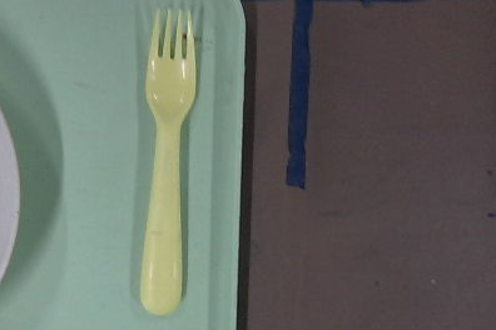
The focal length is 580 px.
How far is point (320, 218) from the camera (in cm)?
31.1
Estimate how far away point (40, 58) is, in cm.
29.5
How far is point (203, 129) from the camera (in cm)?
30.1
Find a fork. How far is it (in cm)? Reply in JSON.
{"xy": [172, 56], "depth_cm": 29.8}
